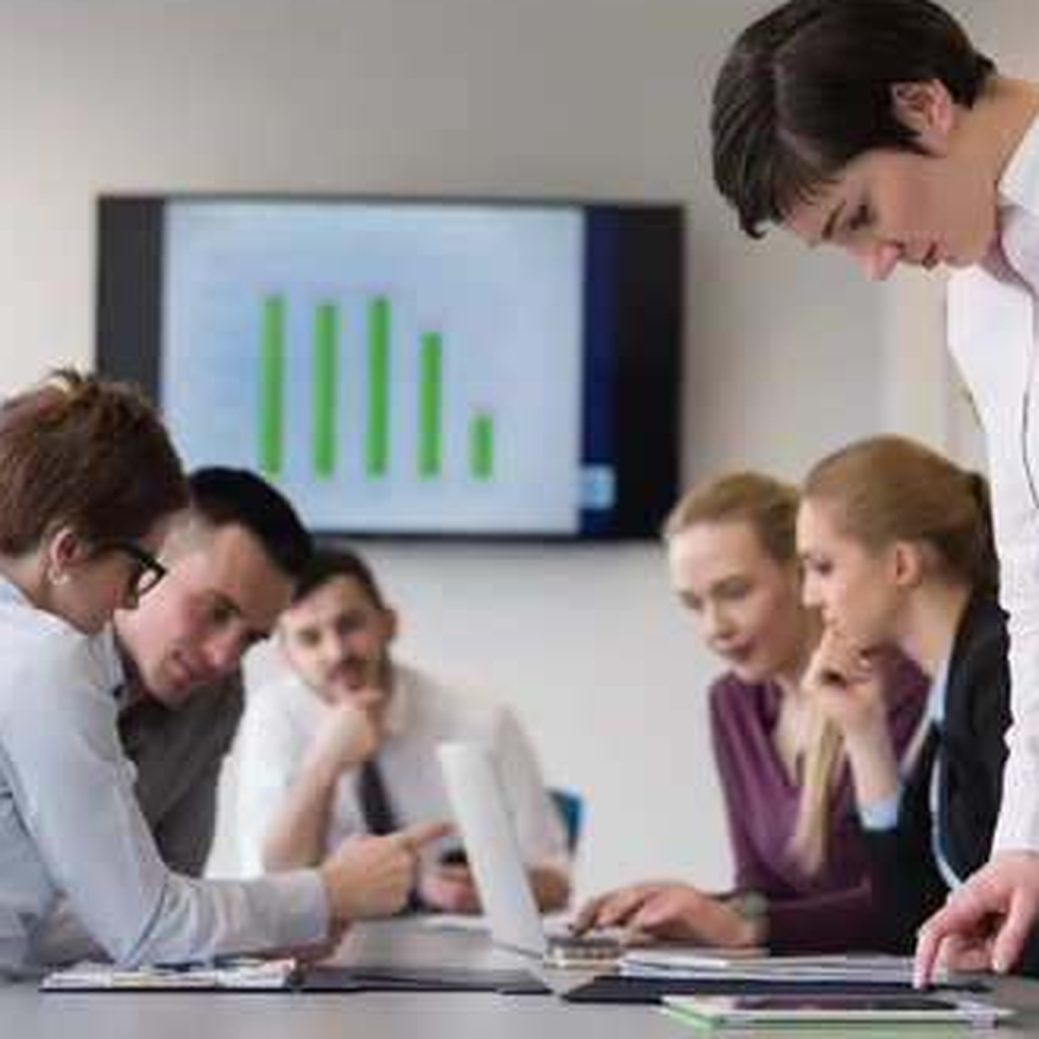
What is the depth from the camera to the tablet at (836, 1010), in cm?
177.9
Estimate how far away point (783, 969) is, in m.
2.17
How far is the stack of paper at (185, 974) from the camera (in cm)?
217.4
